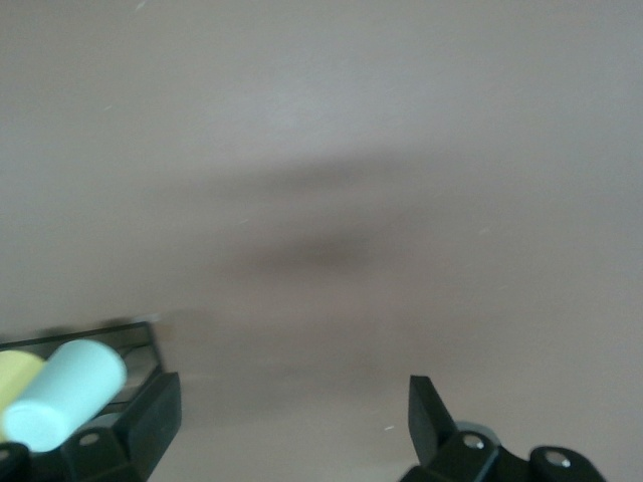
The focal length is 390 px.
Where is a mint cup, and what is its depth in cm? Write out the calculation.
Location: (66, 391)
Endpoints: (38, 373), (89, 420)
Size in pixels = sqrt((89 - 38)^2 + (420 - 373)^2) = 69 px
True size ≈ 6.6 cm
Depth = focal length * true size / size in pixels = 390 * 6.6 / 69 = 37.3 cm
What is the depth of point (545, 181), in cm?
45.2
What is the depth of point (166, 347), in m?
0.500
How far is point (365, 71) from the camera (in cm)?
41.7
